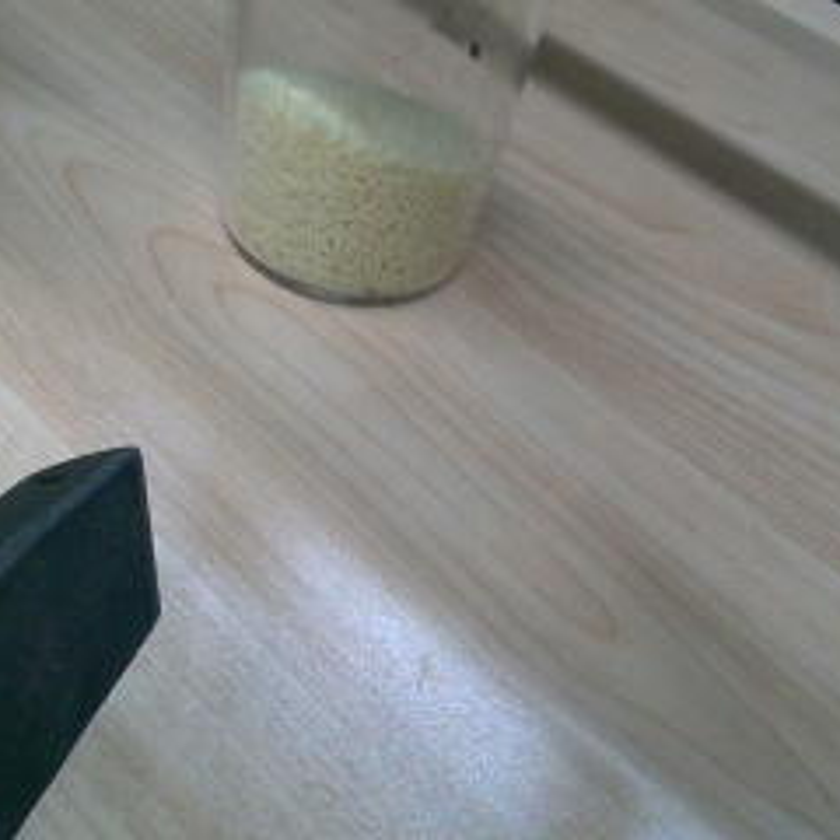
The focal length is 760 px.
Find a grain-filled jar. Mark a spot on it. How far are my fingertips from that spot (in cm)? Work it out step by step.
Where the fingertips would meet: pixel (510, 478), depth ≈ 11.2 cm
Grain-filled jar: pixel (355, 180), depth ≈ 14.2 cm
Forward = object depth − fingertip depth = 14.2 − 11.2 = 3.0 cm
Right of the fingertips ≈ -2.7 cm
Down from the fingertips ≈ -5.4 cm
Total distance = √(forward² + right² + down²) = √(3.0² + (-2.7)² + (-5.4)²) = 6.7 cm
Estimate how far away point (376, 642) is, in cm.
11.7
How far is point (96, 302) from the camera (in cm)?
14.7
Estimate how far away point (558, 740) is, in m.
0.114
